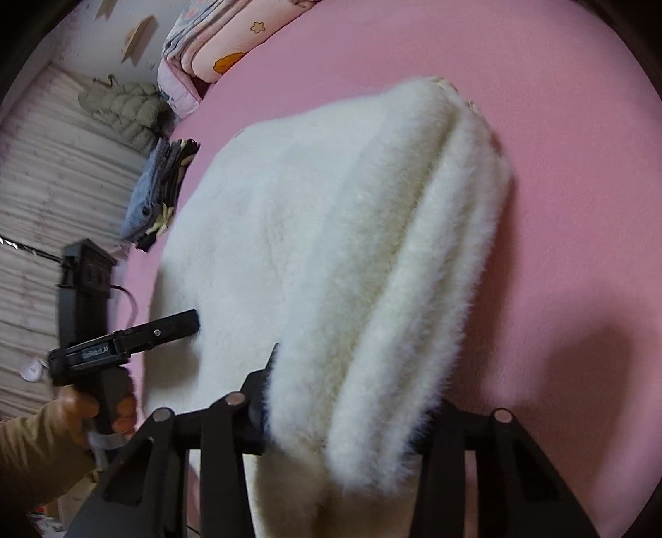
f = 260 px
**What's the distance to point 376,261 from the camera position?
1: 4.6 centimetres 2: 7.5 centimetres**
2

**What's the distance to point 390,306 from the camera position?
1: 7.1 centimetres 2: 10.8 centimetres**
1

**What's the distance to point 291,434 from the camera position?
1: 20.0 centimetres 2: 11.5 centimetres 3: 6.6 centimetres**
3

